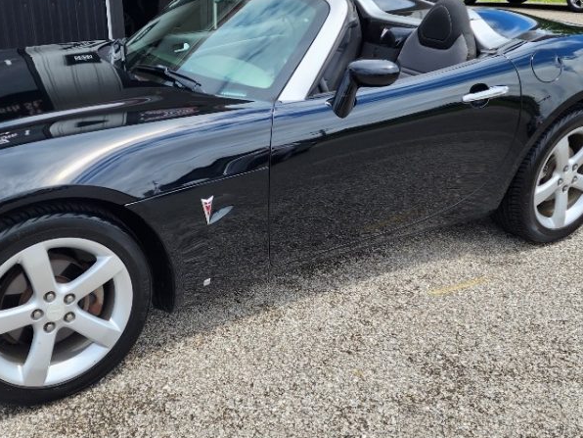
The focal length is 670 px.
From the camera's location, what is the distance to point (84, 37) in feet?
21.4

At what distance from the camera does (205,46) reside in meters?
2.99

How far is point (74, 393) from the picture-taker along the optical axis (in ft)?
7.65

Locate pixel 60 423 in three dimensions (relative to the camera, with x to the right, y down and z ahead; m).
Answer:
(-0.79, 0.70, 2.22)

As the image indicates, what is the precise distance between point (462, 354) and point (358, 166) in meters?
0.86

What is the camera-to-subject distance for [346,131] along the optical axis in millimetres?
2712

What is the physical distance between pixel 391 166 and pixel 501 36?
1.10 metres

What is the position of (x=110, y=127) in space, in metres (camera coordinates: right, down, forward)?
(-0.63, -0.32, 2.29)

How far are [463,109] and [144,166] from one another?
1.53 metres

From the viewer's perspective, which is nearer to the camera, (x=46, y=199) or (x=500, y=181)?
(x=46, y=199)

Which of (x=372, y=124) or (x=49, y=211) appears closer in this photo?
(x=49, y=211)

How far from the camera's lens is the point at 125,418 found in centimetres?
226

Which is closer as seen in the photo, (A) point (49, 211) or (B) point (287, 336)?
(A) point (49, 211)

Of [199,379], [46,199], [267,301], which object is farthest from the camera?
[267,301]

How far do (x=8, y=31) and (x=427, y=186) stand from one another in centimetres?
470

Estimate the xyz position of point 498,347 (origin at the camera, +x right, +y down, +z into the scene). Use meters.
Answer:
(0.84, 0.52, 2.80)

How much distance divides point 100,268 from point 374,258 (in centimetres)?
165

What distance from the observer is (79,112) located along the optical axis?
2.41 meters

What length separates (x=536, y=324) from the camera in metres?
2.97

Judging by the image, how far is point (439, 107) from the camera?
298 cm

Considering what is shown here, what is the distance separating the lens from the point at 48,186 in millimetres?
2058

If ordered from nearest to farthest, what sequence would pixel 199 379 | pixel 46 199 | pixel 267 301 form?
pixel 46 199 < pixel 199 379 < pixel 267 301

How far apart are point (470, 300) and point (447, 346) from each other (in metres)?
0.43
